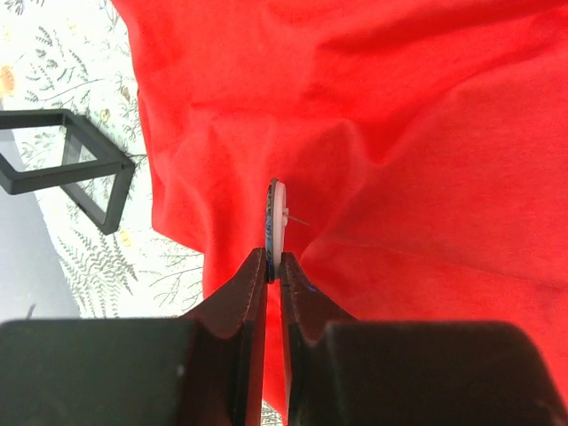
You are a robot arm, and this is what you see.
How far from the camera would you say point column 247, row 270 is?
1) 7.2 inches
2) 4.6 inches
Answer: 2
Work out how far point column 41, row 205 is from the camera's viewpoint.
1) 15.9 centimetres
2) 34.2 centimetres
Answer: 2
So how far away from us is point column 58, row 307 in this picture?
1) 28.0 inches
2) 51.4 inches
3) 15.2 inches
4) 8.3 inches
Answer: 3
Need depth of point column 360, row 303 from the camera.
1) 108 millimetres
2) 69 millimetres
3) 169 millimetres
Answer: 3
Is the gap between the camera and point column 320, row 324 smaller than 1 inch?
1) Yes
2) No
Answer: 2
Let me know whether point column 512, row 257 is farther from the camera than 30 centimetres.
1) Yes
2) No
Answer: 2
